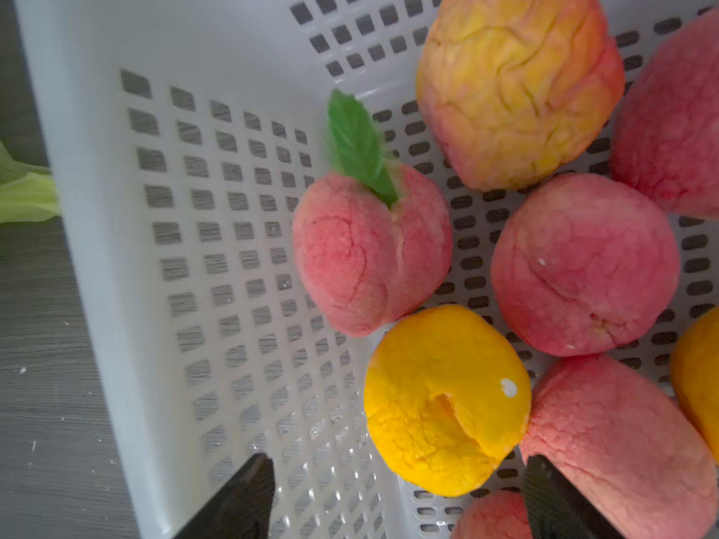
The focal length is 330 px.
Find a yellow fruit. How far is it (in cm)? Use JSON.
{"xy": [446, 398], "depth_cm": 11.9}
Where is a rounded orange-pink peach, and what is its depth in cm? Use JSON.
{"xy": [607, 427], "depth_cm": 11.7}
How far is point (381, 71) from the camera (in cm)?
15.3
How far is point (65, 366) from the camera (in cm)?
24.1
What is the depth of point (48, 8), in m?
0.09
